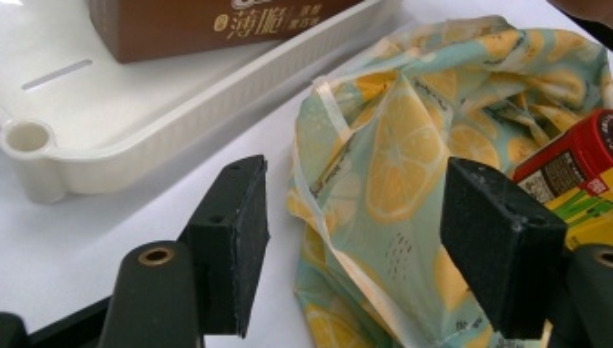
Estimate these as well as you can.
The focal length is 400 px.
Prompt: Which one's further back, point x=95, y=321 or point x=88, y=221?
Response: point x=88, y=221

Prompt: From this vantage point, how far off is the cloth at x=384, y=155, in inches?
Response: 5.9 inches

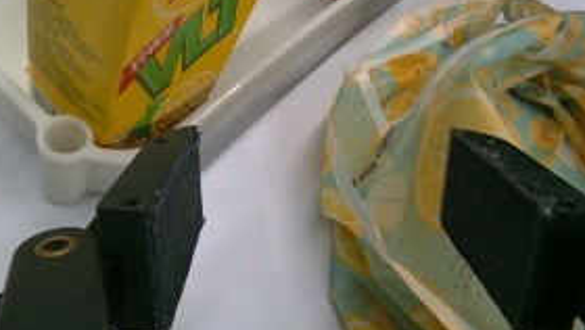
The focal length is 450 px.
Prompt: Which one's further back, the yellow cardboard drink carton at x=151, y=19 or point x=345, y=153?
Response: point x=345, y=153

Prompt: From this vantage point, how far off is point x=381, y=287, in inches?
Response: 7.3 inches

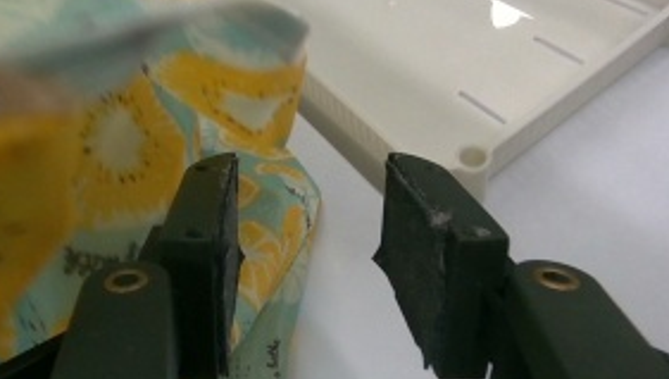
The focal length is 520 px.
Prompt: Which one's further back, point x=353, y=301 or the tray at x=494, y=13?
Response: the tray at x=494, y=13

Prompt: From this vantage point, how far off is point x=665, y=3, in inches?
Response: 13.0 inches

